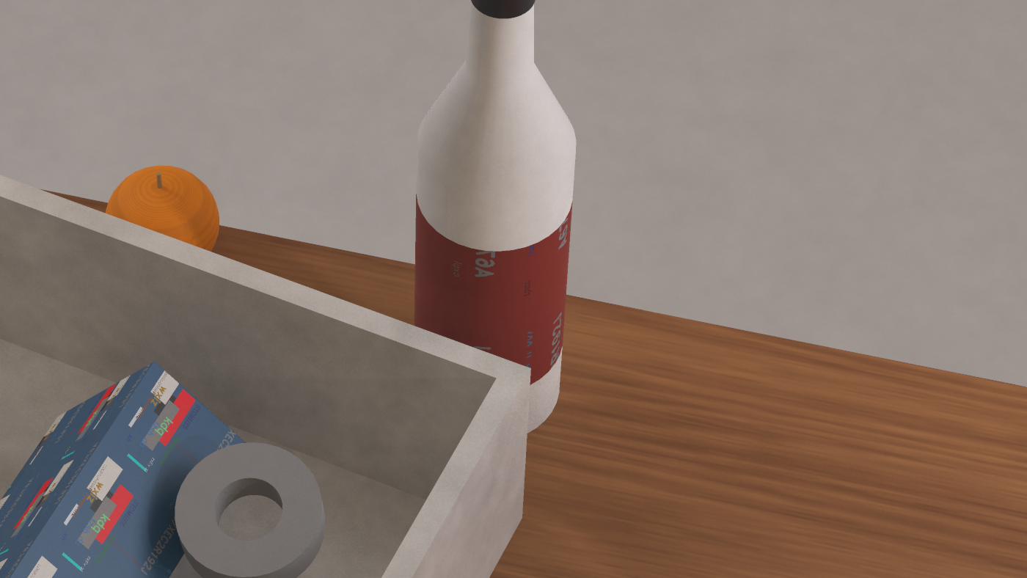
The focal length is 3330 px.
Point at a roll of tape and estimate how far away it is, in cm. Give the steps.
Pixel: (238, 480)
Opposite edges: (174, 510), (323, 510)
Size in the image = 323 - 174 = 149 px
Physical size ≈ 6.9 cm
Distance = focal length · physical size / size in the image = 3330 · 6.9 / 149 = 154.2 cm
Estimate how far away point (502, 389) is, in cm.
157.7
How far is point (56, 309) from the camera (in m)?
1.697
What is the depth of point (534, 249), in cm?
160.0
